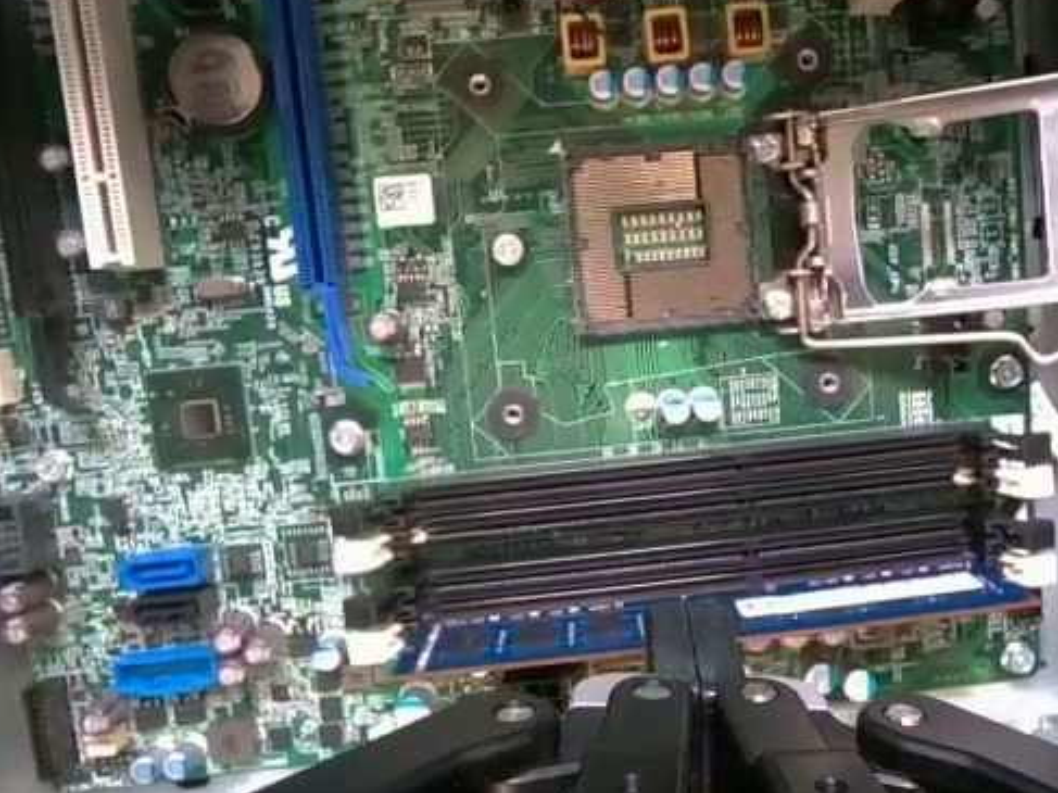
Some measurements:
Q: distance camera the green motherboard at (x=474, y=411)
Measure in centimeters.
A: ~20.1 cm
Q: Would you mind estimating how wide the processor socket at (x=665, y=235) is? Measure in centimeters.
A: ~4.0 cm
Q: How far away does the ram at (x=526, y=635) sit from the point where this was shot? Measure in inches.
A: ~7.3 in
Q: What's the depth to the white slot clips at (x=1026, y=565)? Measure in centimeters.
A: ~19.4 cm
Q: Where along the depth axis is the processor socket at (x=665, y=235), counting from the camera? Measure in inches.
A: ~7.8 in
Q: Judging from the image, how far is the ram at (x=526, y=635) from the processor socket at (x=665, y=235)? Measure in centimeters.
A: ~9.5 cm
